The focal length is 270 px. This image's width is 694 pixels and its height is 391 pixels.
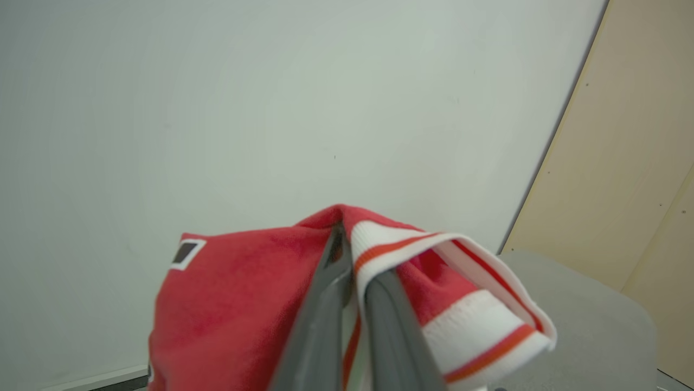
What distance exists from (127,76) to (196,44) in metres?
0.119

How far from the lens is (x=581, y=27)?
1098 mm

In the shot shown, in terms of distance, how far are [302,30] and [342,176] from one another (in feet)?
1.116

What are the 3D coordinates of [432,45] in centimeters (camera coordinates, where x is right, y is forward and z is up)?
(23.7, 72.6, 45.6)

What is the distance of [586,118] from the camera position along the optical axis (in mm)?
1049

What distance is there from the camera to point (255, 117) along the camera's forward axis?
527mm

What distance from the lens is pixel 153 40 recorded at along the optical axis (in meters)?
0.393

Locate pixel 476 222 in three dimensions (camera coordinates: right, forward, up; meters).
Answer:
(0.618, 1.269, -0.066)

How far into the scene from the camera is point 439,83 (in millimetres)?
796

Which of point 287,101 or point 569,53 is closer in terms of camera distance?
point 287,101

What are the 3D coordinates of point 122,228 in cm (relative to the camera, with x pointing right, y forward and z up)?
(-40.1, 45.5, -3.6)

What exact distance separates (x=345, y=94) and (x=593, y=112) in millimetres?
1088

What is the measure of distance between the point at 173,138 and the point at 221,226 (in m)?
0.197

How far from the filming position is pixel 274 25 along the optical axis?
0.486 meters

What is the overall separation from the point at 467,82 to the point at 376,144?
419 mm

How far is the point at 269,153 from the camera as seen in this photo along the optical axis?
0.572 meters

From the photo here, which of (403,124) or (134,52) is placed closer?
(134,52)

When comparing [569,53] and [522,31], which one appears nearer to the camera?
[522,31]

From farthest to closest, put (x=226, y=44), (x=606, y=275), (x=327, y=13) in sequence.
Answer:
(x=606, y=275) > (x=327, y=13) > (x=226, y=44)

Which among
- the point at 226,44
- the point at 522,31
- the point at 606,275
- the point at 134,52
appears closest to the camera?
the point at 134,52

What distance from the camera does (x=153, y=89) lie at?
1.362 ft

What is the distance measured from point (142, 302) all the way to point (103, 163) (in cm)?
28.6

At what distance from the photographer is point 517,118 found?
1150 millimetres
